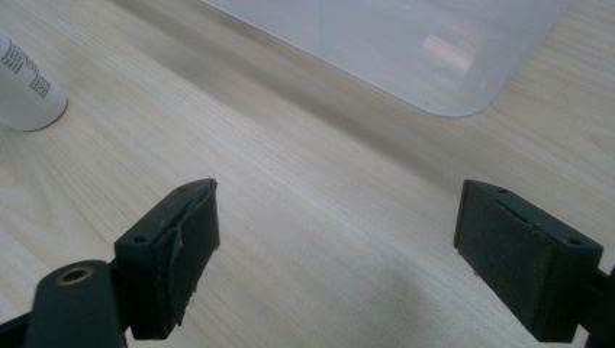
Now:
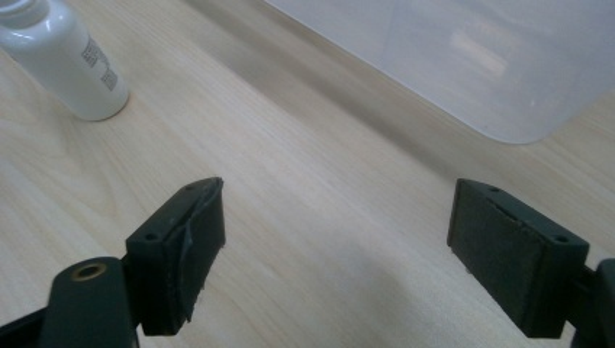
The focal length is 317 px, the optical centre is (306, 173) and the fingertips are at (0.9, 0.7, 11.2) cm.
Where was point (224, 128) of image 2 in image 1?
[164, 127]
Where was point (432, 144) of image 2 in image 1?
[377, 125]
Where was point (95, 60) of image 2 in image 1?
[20, 66]
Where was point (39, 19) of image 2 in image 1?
out of view
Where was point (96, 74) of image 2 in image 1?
[22, 81]
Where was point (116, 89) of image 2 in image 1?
[50, 96]
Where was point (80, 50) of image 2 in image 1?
[1, 56]
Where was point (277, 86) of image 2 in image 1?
[219, 82]
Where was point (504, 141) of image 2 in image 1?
[445, 115]
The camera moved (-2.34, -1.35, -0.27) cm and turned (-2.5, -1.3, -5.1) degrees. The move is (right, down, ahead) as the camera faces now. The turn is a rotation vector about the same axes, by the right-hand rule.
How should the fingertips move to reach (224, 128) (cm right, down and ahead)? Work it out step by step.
Same point in image 1: (164, 127)
Lens distortion: small
Without the rotation = (164, 127) rotated by (2.5, 1.3, 5.1) degrees = (177, 101)
Disparity in x = 177 - 224 = -47 px
Pixels from centre = 177 - 306 = -129 px
Depth = (focal length * move right - pixels from centre * move ahead) / disparity = (317 * (-2.34) - (-129) * (-0.27)) / (-47) = (-741.78 - 34.83) / (-47) = -776.61 / (-47) = 16.5 cm
Right of the camera = (x - centre x) * depth / focal length = (224 - 306) * 16.5 / 317 = -4.3 cm
Down from the camera = (y - centre y) * depth / focal length = (128 - 173) * 16.5 / 317 = -2.3 cm
Offset = (right, down, depth) - fingertips = (-4.3, -2.3, 16.5) - (0.9, 0.7, 11.2) = (-5.2, -3.0, 5.3) cm
If I closed now, would that point be between the fingertips? no
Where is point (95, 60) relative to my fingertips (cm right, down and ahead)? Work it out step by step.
Same point in image 1: (20, 66)
Lens distortion: small
Without the rotation = (20, 66) rotated by (2.5, 1.3, 5.1) degrees = (39, 28)
Disparity in x = 39 - 95 = -56 px
Pixels from centre = 39 - 306 = -267 px
Depth = (focal length * move right - pixels from centre * move ahead) / disparity = (317 * (-2.34) - (-267) * (-0.27)) / (-56) = (-741.78 - 72.09) / (-56) = -813.87 / (-56) = 14.5 cm
Right of the camera: about -9.8 cm
Down from the camera: about -5.2 cm
Offset = (right, down, depth) - fingertips = (-9.8, -5.2, 14.5) - (0.9, 0.7, 11.2) = (-10.7, -5.9, 3.3) cm
If I closed now, would that point be between the fingertips? no
